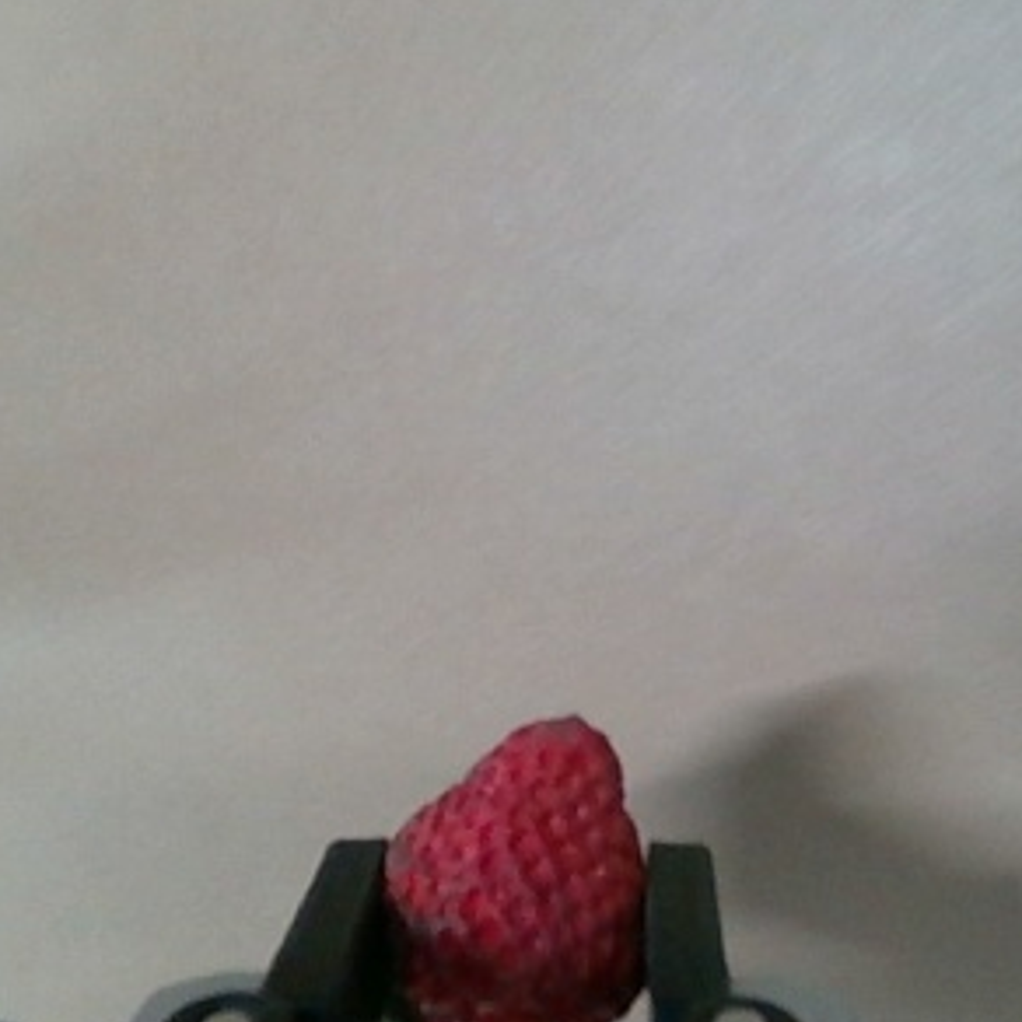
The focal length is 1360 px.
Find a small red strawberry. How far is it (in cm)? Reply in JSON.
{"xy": [516, 873], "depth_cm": 14.0}
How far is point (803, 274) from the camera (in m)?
0.180
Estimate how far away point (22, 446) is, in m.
0.255
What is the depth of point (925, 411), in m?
0.174
